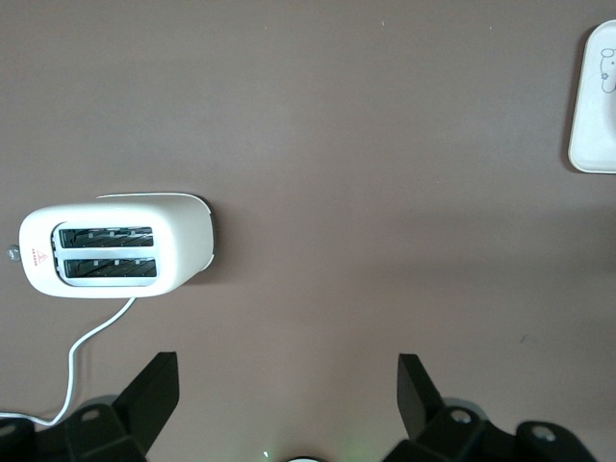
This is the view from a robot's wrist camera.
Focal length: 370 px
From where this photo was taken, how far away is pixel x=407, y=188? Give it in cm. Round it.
It's roughly 61 centimeters from the lens.
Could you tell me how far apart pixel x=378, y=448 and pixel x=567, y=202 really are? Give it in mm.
They're about 544 millimeters apart.
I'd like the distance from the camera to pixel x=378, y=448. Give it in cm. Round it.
I'd say 69 centimeters.
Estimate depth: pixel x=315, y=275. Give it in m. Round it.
Around 0.64 meters.
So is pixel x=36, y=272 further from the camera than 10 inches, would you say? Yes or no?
yes
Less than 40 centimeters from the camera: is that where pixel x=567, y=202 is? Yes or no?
no
